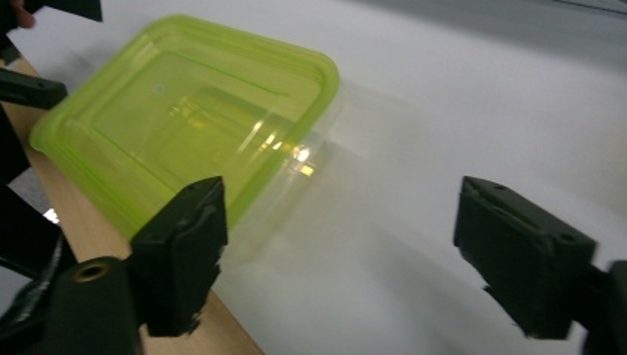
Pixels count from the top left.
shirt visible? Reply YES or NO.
NO.

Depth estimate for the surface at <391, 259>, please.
14.6 cm.

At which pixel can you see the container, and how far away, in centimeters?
<184, 124>, 22.3 cm

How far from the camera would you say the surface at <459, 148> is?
16.2 cm.

